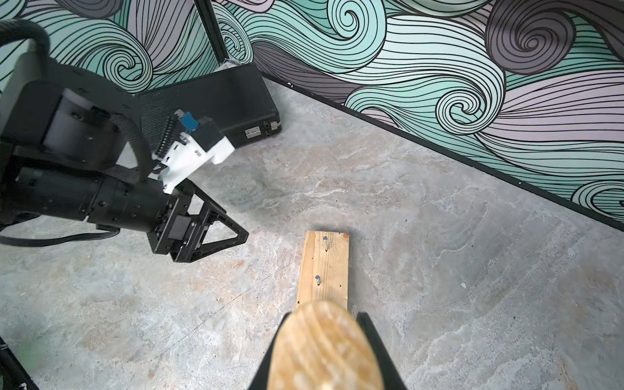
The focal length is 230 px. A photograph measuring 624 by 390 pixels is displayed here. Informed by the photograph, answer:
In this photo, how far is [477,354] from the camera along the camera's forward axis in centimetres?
35.0

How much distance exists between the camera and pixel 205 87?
585mm

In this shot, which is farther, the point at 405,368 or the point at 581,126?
the point at 581,126

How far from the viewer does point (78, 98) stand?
0.178 meters

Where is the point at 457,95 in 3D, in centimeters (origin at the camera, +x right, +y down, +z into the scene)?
(30.7, -19.5, 47.4)

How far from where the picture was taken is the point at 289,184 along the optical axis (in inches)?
20.09

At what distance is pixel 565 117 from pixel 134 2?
90.6 cm

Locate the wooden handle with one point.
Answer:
(326,356)

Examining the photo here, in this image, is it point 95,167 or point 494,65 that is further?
point 494,65

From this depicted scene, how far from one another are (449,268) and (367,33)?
0.478m

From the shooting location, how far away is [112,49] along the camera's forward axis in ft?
1.802

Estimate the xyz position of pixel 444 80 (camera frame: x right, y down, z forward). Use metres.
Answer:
(0.276, -0.222, 0.471)

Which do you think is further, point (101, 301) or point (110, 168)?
point (101, 301)

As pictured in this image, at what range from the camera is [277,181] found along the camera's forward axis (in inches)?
20.23

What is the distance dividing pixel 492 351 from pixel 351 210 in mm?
307

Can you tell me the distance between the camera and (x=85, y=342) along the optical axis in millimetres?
379

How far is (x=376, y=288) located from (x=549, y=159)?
1.404 ft

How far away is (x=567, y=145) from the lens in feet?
1.356
